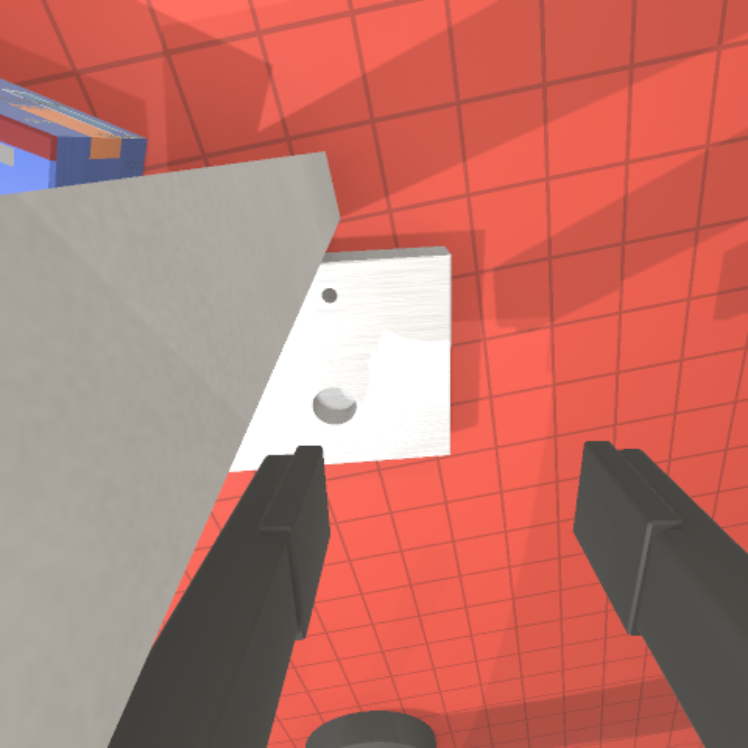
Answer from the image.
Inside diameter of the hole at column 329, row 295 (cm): 0.5
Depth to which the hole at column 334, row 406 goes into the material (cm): 1.0
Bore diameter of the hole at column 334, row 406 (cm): 1.6
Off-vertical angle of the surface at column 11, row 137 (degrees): 90
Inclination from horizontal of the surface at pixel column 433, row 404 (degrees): 0
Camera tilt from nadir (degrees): 27
